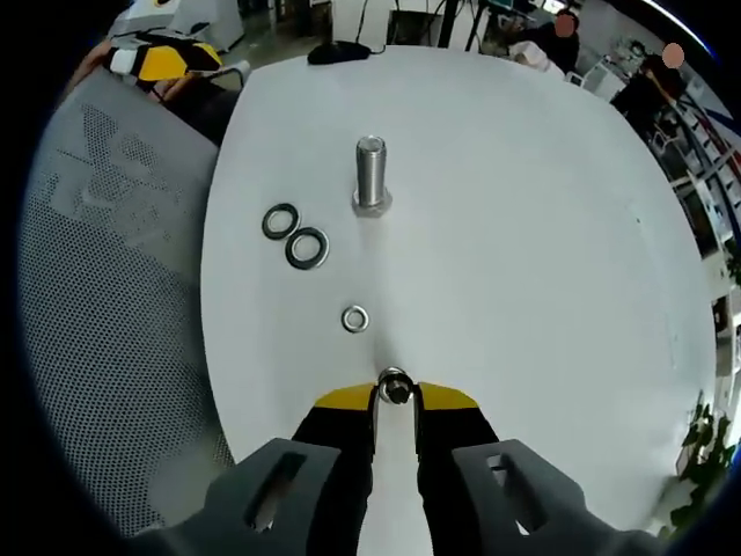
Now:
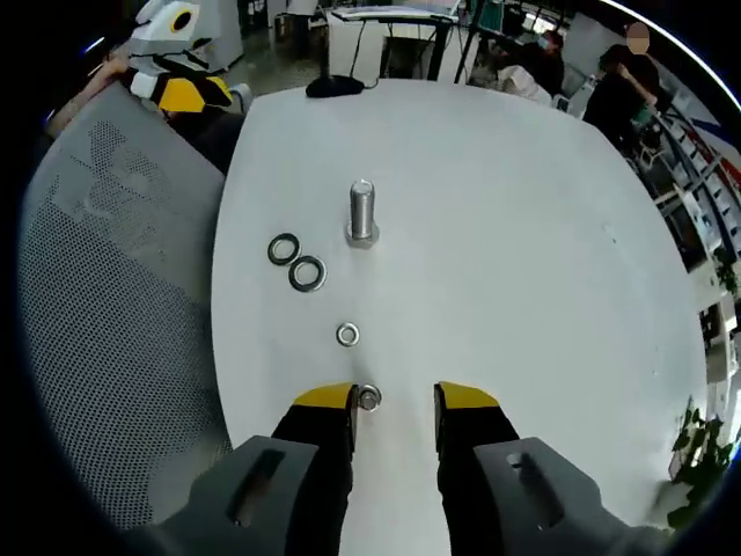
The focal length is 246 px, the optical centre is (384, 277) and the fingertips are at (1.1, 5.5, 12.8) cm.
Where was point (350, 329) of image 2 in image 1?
[359, 313]
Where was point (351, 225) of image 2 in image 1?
[358, 191]
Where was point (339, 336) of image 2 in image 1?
[345, 321]
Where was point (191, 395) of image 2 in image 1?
[183, 386]
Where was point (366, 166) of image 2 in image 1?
[372, 128]
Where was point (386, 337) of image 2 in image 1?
[400, 322]
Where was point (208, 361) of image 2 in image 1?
[202, 348]
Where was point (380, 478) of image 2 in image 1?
[395, 482]
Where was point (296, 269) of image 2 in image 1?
[295, 243]
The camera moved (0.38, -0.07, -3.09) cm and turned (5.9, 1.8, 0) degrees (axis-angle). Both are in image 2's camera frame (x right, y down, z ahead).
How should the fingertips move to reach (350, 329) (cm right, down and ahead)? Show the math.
Same point in image 1: (359, 313)
Lens distortion: too large to triangulate
Depth by eye ≈ 20.6 cm
Right of the camera ≈ -2.9 cm
Down from the camera ≈ 4.5 cm
Offset = (right, down, depth) - fingertips = (-2.9, 4.5, 20.6) - (1.1, 5.5, 12.8) = (-4.0, -1.0, 7.8) cm
Is that point where the fingertips would close? no
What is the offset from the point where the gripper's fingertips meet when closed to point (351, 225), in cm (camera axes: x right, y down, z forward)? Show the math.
Same point in image 1: (358, 191)
Lens distortion: small
With the camera's turn undone = (358, 191) rotated by (-5.9, -1.8, 0) degrees = (351, 218)
Parallax in y = 218 - 225 = -7 px, too small to triangulate
Depth by eye ≈ 22.3 cm
Right of the camera = (x - centre x) × depth / focal length = (351 - 384) × 22.3 / 246 = -3.0 cm
Down from the camera = (y - centre y) × depth / focal length = (225 - 277) × 22.3 / 246 = -4.7 cm
Offset = (right, down, depth) - fingertips = (-3.0, -4.7, 22.3) - (1.1, 5.5, 12.8) = (-4.1, -10.2, 9.5) cm
Is that point where the fingertips would close? no
